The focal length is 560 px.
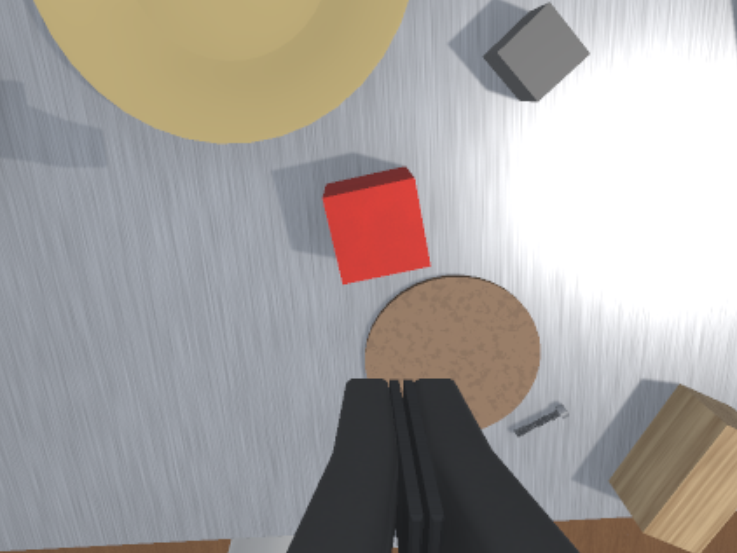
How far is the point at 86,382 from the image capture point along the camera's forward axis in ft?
1.027

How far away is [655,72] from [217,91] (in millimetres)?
206

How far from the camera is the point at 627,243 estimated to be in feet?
0.978

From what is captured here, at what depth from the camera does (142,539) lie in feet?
1.143

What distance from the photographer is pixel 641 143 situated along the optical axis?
0.927ft

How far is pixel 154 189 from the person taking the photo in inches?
11.04

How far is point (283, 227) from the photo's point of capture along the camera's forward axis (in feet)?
0.948

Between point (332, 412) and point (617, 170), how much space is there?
0.199 metres

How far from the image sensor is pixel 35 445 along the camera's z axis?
32.5cm

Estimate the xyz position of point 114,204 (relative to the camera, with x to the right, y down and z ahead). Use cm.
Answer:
(-13.1, -3.7, 28.2)

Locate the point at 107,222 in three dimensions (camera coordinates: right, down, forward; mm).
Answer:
(-136, -28, 285)

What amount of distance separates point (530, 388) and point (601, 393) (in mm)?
43

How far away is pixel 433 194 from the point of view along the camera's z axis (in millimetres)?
287

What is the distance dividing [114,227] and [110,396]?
101 mm
